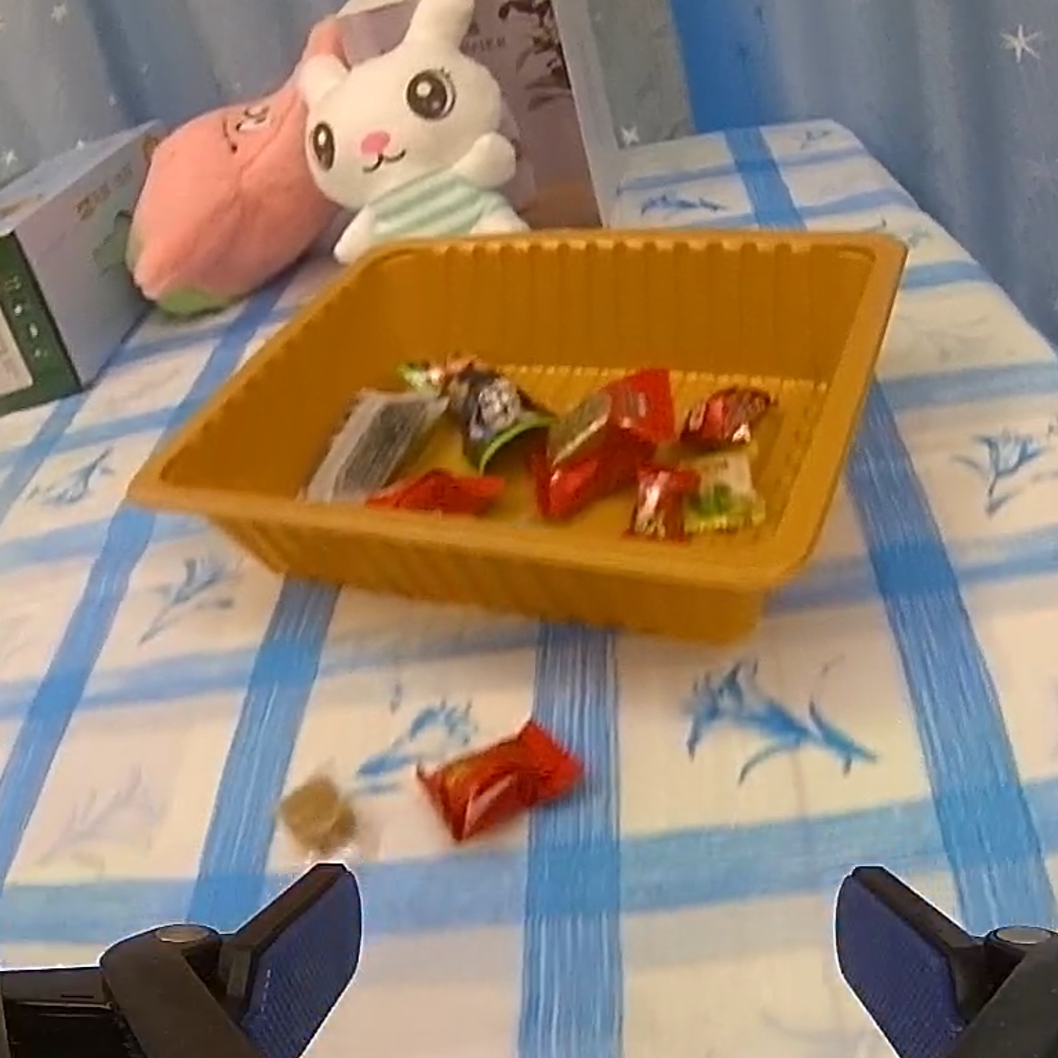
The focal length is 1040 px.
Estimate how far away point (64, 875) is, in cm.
33.4
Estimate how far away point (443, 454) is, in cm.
46.4
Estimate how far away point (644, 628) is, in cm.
35.5
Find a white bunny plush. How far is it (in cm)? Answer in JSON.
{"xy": [408, 124], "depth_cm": 50.7}
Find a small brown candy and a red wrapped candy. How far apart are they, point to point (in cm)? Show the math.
Small brown candy: at (317, 814), depth ≈ 32.0 cm
Red wrapped candy: at (498, 778), depth ≈ 31.0 cm
Gap across the image ≈ 6.1 cm
Depth gap = 32.0 − 31.0 = 1.0 cm
Total distance = √(gap across the image² + depth gap²) = √(6.1² + 1.0²) = 6.2 cm
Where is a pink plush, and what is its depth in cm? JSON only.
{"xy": [229, 207], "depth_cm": 60.8}
